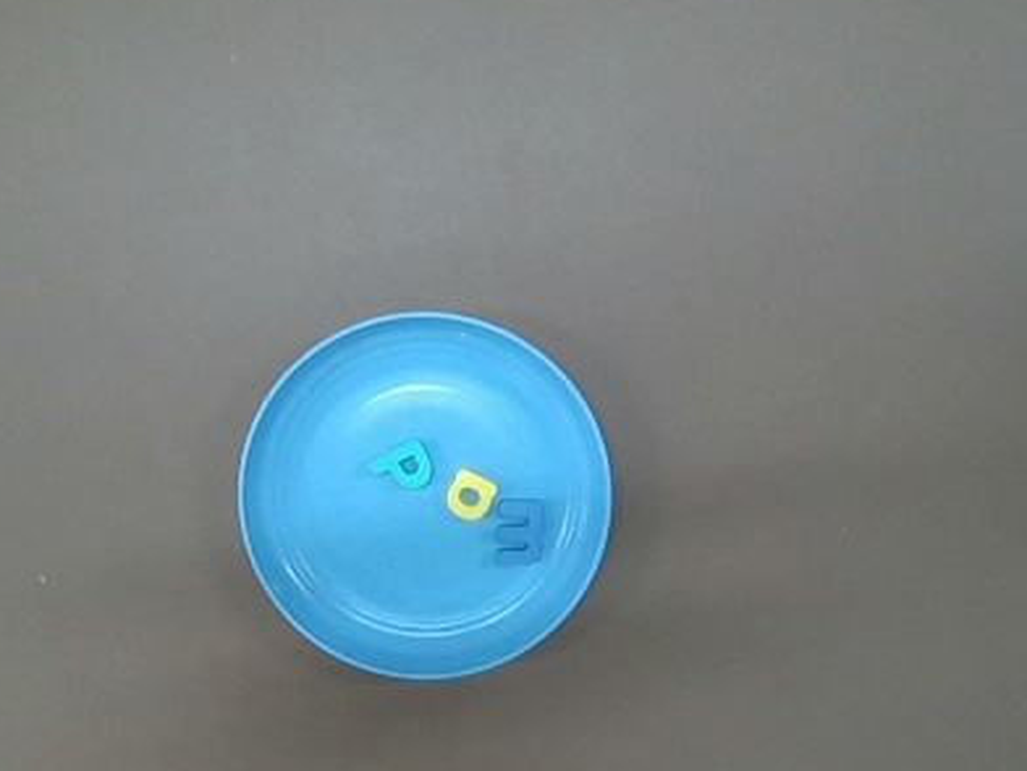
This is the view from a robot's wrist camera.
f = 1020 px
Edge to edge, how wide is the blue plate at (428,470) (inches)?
about 7.7 inches
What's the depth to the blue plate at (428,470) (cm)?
about 55.0 centimetres
